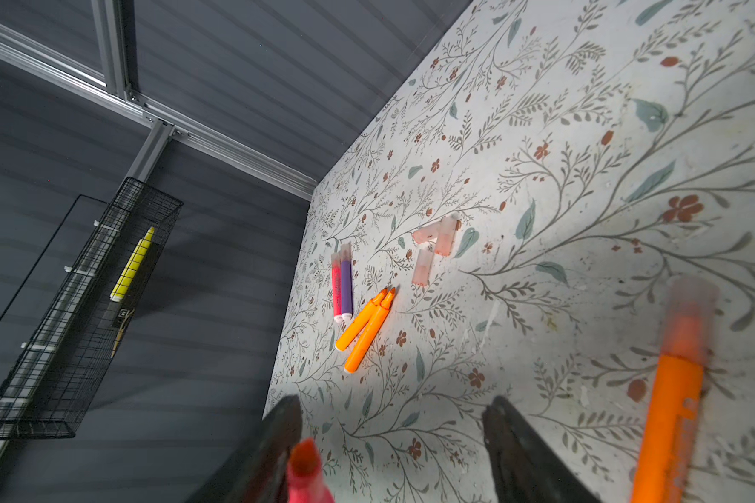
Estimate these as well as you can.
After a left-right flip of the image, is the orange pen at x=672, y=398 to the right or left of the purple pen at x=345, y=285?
left
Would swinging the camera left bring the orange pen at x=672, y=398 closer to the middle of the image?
no
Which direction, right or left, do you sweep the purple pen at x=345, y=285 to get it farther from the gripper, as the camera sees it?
left
